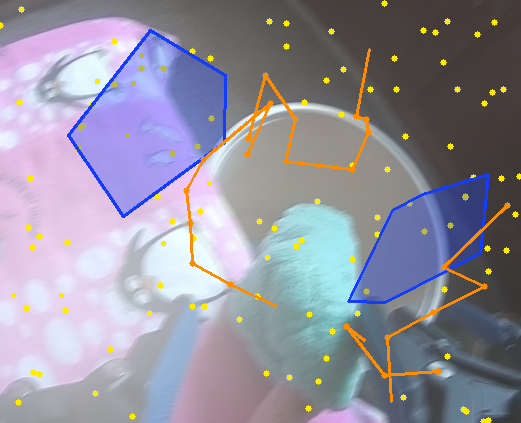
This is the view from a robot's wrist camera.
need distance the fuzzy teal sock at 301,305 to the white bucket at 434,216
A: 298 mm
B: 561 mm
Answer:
A
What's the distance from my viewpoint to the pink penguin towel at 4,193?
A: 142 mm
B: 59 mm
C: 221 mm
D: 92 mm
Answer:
A
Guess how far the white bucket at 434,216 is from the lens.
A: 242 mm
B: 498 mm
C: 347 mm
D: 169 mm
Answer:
C
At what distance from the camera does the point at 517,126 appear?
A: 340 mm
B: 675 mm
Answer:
B
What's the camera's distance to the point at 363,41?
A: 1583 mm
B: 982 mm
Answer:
B
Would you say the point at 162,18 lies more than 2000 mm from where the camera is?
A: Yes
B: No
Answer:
B
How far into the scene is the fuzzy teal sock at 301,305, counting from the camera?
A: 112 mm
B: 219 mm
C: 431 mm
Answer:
A
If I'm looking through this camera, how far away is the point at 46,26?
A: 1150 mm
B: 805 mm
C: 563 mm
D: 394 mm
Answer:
B
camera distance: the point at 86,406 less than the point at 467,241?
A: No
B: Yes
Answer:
B
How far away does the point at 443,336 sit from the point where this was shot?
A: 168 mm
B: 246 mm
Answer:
A
